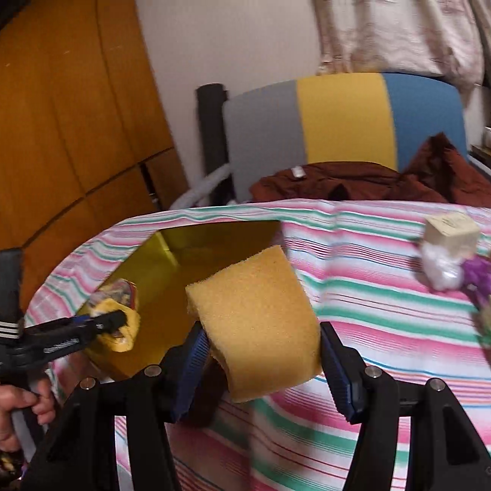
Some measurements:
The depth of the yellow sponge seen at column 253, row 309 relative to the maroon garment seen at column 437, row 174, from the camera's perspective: closer.
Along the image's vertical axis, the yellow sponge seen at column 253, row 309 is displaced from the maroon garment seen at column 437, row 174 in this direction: down.
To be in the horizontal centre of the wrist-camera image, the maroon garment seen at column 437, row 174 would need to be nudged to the left.
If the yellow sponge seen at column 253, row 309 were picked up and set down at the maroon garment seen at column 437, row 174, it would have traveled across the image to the right.
